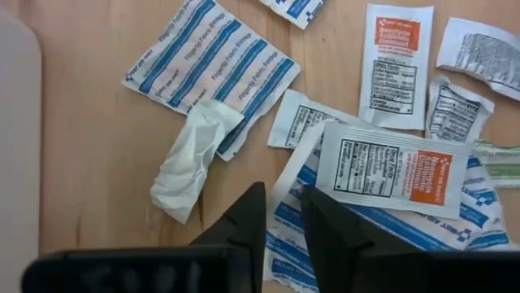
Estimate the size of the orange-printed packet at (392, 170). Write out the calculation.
Real size: about 6.9 cm
Edges: (320, 159), (463, 182)
Size in pixels = sqrt((463 - 320)^2 + (182 - 159)^2) = 145 px
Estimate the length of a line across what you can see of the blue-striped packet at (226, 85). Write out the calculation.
Real size: about 6.4 cm
Edges: (160, 36), (264, 114)
Size in pixels = sqrt((264 - 160)^2 + (114 - 36)^2) = 130 px
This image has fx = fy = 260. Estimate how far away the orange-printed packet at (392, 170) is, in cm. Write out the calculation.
Distance from the camera = focal length * real size / size in pixels = 260 * 6.9 / 145 = 12.4 cm
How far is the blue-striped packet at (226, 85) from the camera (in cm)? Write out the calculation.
Distance from the camera = focal length * real size / size in pixels = 260 * 6.4 / 130 = 12.8 cm
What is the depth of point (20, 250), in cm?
11.3
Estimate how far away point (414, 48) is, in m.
0.132
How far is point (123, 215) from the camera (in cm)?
12.0
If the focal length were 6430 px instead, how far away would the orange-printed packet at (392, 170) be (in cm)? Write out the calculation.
Distance from the camera = focal length * real size / size in pixels = 6430 * 6.9 / 145 = 306.0 cm
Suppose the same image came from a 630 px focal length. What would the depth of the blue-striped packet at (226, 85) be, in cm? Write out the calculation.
Distance from the camera = focal length * real size / size in pixels = 630 * 6.4 / 130 = 31.0 cm
